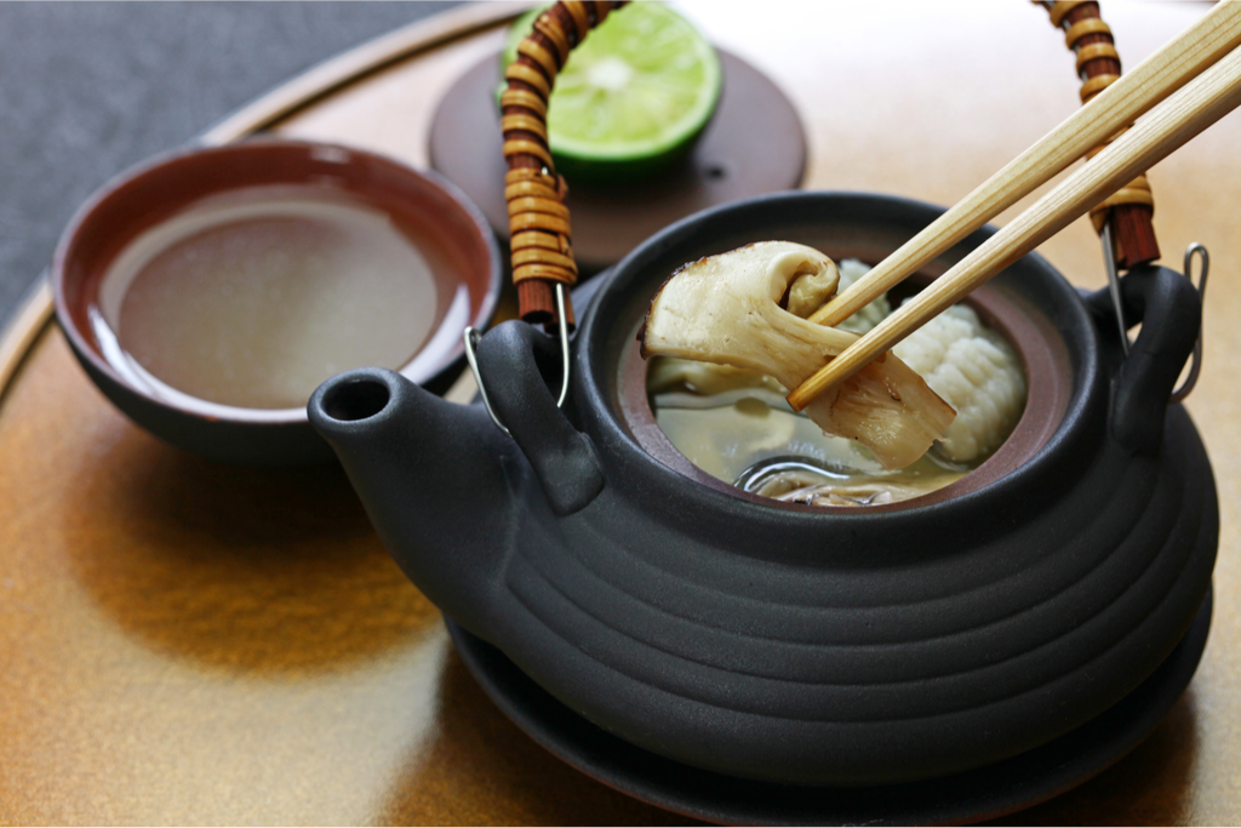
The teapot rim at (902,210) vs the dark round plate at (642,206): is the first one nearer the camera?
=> yes
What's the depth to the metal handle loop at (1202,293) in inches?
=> 10.9
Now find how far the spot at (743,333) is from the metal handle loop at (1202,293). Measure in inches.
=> 3.1
